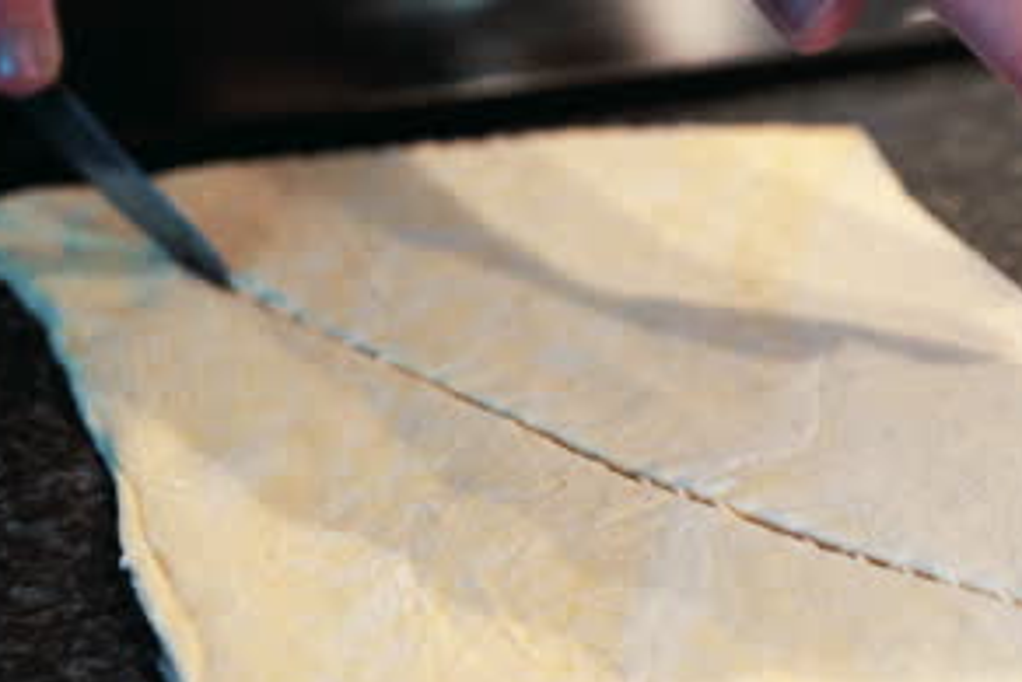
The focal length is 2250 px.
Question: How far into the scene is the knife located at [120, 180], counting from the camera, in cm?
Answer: 38.9 centimetres

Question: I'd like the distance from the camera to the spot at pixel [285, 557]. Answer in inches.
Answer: 12.7 inches

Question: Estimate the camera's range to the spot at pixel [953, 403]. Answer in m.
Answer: 0.344 metres

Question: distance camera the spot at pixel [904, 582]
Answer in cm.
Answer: 31.3 centimetres

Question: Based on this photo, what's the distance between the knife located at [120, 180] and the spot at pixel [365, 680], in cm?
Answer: 13.0 centimetres

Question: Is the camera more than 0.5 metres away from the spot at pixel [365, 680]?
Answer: no

